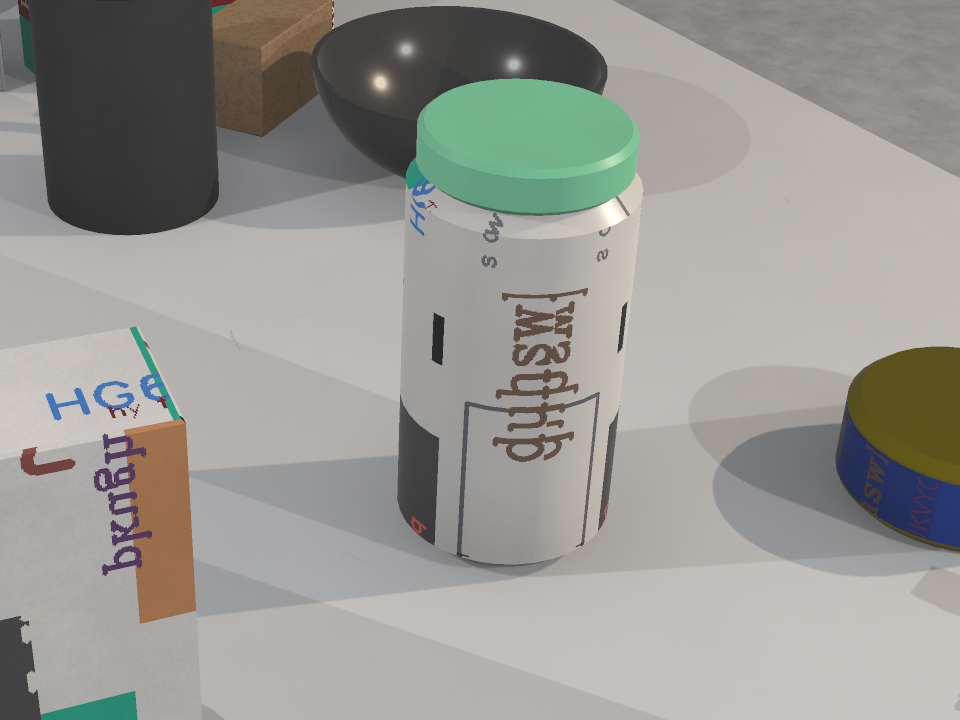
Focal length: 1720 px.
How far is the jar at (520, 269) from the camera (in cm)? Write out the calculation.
Real size ~ 15.8 cm
Edges: (510, 566), (528, 79)
Apparent size = sqrt((528 - 510)**2 + (566 - 79)**2) = 487 px
Distance = focal length * real size / apparent size = 1720 * 15.8 / 487 = 55.8 cm
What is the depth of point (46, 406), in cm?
34.7
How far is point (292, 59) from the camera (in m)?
0.839
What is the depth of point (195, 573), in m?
0.561
